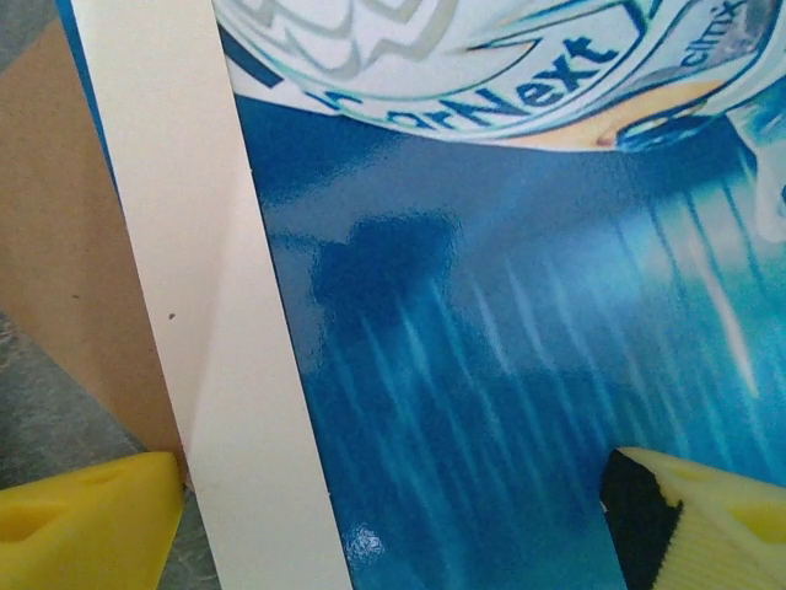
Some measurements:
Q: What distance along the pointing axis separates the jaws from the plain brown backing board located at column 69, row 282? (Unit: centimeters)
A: 1.4 cm
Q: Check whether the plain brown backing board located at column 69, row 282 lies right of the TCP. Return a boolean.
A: false
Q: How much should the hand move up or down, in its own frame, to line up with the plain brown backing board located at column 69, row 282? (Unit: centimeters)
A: up by 3.4 cm
